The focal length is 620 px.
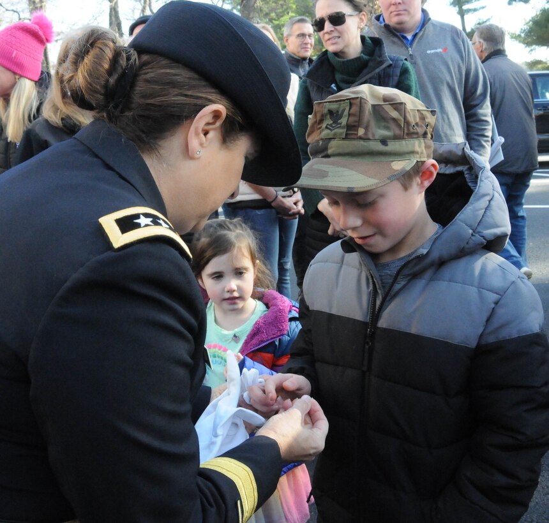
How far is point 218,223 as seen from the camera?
320 cm

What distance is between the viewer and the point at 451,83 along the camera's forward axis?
3434 millimetres

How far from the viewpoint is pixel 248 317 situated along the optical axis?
9.77 ft

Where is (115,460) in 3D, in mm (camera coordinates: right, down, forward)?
(-249, 313, 972)

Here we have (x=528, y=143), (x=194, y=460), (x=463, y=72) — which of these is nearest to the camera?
(x=194, y=460)

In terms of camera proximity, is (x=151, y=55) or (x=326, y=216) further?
(x=326, y=216)

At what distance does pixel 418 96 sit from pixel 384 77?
0.76 feet

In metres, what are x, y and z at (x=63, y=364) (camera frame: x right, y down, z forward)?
(-0.32, 0.15, 0.93)

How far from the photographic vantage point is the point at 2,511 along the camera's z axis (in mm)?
1118

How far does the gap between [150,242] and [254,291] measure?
214 cm

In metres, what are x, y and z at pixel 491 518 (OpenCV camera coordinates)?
(0.56, 0.66, 1.58)

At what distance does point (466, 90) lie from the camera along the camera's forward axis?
11.7ft

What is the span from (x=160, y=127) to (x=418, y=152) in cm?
81

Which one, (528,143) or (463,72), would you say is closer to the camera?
(463,72)

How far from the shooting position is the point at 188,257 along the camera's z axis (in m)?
1.14

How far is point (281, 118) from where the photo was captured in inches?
52.5

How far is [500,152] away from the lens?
13.3 ft

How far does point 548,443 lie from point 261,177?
1.02 m

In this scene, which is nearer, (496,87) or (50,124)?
(50,124)

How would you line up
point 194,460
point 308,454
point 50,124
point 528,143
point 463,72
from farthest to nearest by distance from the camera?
point 528,143, point 463,72, point 50,124, point 308,454, point 194,460

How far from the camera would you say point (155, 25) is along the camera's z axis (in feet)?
4.18

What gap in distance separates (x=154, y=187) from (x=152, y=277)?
28 cm

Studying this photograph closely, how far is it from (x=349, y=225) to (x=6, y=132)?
8.44 ft
